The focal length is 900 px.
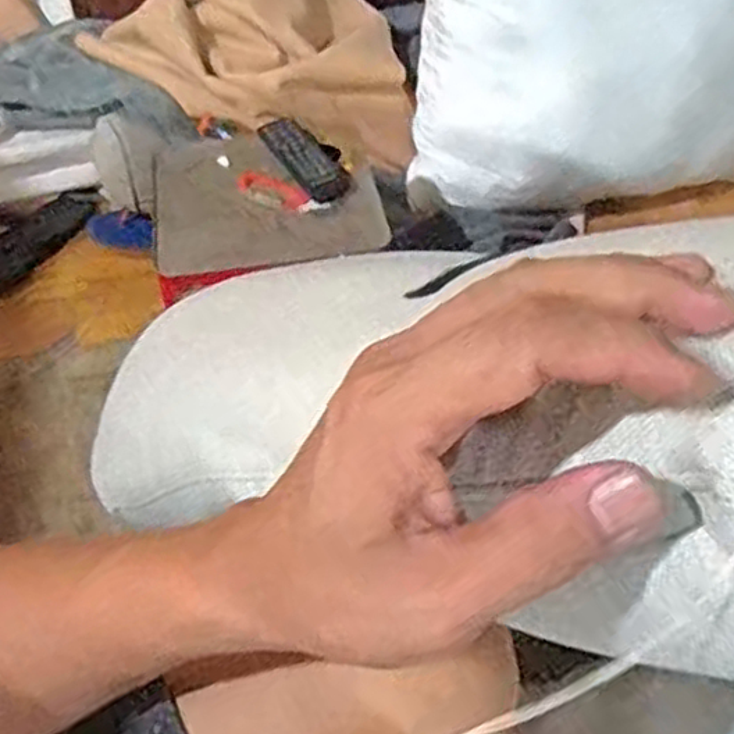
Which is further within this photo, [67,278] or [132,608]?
[67,278]

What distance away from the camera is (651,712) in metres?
0.632

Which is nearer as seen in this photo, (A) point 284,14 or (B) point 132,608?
(B) point 132,608

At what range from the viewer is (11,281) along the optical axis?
126.7cm

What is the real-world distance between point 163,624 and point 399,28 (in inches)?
47.86

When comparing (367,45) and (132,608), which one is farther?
(367,45)

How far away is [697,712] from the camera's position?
24.33 inches

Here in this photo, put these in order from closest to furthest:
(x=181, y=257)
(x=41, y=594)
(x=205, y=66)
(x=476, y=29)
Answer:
(x=41, y=594), (x=181, y=257), (x=476, y=29), (x=205, y=66)

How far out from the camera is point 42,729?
0.339 metres

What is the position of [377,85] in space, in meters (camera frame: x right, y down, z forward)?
(0.014, -0.380, 1.208)

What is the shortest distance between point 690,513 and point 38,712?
24.1cm

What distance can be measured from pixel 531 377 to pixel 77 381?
0.948 meters

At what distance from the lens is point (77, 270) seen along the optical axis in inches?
48.51

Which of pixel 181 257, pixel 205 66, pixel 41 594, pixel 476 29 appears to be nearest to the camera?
pixel 41 594

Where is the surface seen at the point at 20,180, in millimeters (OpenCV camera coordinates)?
(-512, -276, 1297)

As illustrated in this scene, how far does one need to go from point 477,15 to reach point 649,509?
98.6 centimetres

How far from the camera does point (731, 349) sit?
236mm

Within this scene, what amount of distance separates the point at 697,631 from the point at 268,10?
111.1 centimetres

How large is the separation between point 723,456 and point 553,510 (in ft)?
0.143

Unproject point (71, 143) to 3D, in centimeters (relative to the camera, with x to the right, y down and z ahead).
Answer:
(-43.0, -32.5, 128.2)

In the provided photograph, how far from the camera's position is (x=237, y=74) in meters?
1.196

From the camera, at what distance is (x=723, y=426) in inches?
8.99

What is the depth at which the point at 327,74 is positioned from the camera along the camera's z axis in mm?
1204
